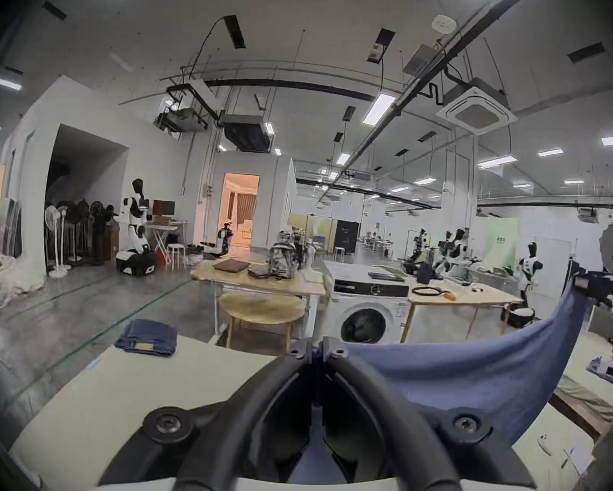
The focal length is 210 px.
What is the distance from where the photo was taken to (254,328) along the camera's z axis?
2.050 meters

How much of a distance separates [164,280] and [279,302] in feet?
7.588

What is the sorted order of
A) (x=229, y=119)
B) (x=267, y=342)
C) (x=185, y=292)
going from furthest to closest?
(x=229, y=119), (x=185, y=292), (x=267, y=342)

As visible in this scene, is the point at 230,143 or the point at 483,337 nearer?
the point at 483,337

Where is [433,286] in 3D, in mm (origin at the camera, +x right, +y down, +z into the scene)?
(1311, 421, 1868)

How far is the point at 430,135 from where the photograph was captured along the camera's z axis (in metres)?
6.346

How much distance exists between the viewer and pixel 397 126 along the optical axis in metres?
6.491

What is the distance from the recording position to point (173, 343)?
2.446ft

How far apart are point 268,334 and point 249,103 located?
25.240ft

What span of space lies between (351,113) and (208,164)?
509.6cm

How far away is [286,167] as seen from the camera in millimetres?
6083

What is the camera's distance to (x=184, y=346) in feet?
2.535

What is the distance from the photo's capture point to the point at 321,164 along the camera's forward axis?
879.9 cm

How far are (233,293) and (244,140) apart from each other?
15.389 ft

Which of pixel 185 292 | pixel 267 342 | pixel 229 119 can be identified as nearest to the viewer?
pixel 267 342

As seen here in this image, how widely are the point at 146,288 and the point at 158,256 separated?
4.822 feet

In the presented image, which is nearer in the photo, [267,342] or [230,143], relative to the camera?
[267,342]

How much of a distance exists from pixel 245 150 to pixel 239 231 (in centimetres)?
259.0

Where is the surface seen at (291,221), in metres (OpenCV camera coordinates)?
(-0.558, -0.899, 7.770)

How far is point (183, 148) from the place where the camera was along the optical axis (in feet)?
16.475

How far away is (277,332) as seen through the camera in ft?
6.673

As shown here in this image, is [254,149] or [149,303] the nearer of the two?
[149,303]

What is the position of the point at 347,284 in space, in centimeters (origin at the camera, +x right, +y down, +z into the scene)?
(27.2, 26.1, 136.1)
